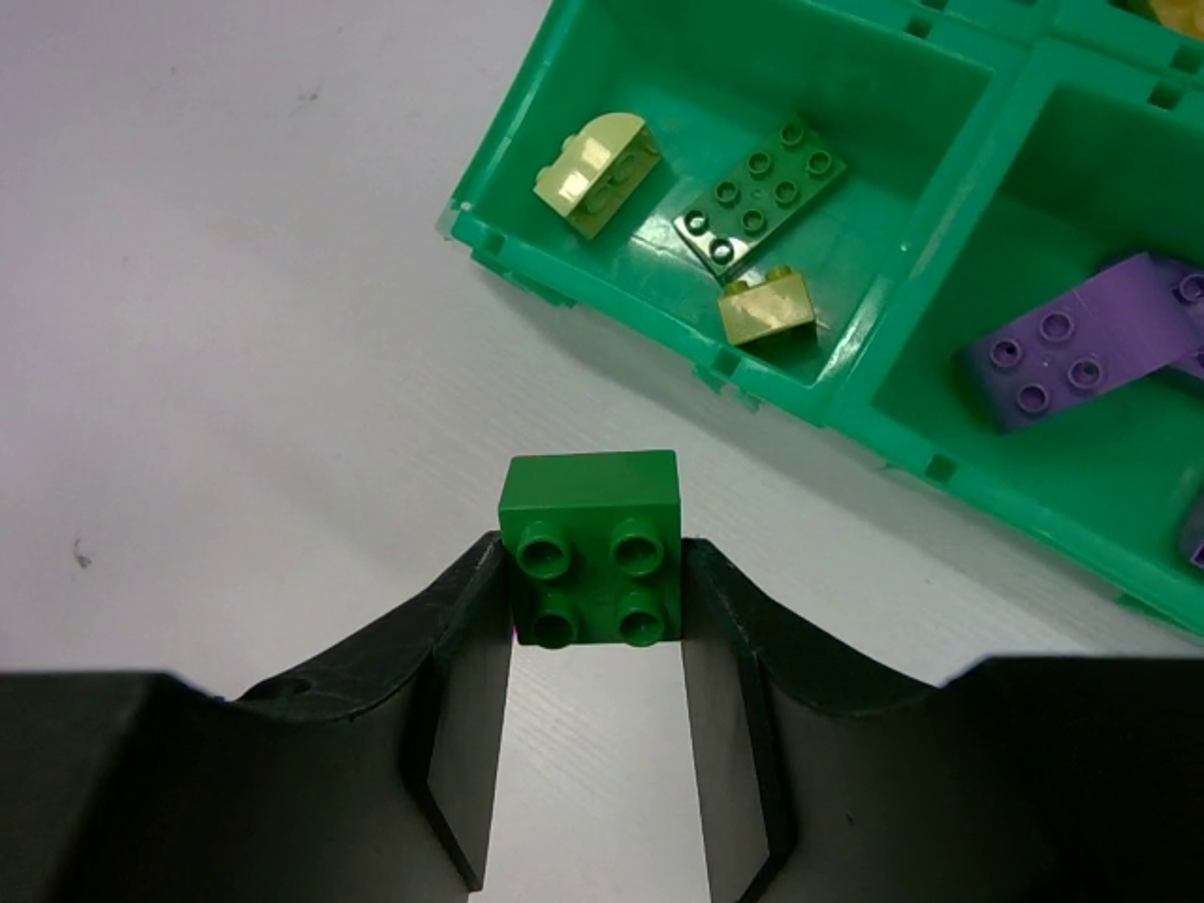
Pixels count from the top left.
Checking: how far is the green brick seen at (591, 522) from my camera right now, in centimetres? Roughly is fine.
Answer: 13 centimetres
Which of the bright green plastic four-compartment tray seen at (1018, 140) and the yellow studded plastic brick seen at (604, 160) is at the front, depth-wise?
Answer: the bright green plastic four-compartment tray
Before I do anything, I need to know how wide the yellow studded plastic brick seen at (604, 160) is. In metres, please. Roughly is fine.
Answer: 0.05 metres
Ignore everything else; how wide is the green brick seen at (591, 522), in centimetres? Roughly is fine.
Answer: 3 centimetres
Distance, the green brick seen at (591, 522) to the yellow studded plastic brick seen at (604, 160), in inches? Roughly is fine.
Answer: 8 inches
